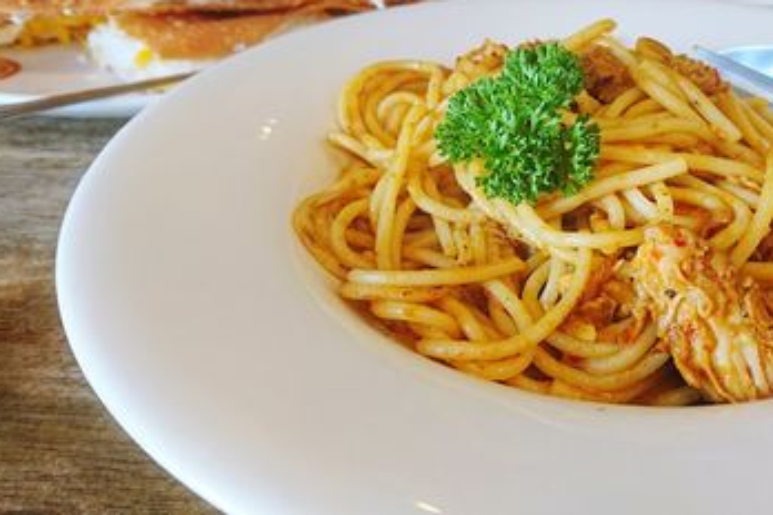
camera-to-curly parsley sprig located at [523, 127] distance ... 32.3 centimeters
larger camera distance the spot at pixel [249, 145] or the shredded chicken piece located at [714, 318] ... The spot at pixel [249, 145]
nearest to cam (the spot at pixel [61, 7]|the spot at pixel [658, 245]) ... The spot at pixel [658, 245]
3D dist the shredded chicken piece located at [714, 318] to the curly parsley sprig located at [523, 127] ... 7.3 centimeters
